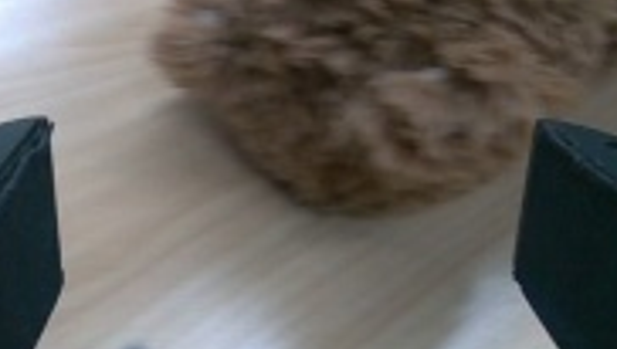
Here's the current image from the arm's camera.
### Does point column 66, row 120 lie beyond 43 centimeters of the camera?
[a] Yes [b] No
b

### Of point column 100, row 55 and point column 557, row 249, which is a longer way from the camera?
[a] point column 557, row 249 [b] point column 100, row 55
b

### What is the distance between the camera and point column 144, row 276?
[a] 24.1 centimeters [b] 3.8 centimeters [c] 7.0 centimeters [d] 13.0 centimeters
a

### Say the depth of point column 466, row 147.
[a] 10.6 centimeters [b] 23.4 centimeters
b

